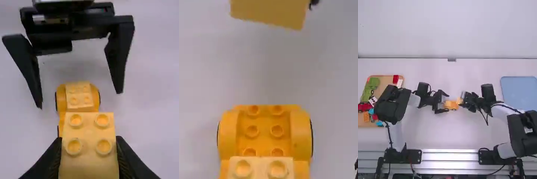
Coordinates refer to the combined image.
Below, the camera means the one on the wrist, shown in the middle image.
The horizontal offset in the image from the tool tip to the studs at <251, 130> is 0.3 centimetres left.
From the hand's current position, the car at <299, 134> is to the right.
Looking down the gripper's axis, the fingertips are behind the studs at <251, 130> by 4.0 centimetres.
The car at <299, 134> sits 11.9 centimetres from the camera.
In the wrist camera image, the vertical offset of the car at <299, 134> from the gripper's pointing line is 0.1 centimetres up.
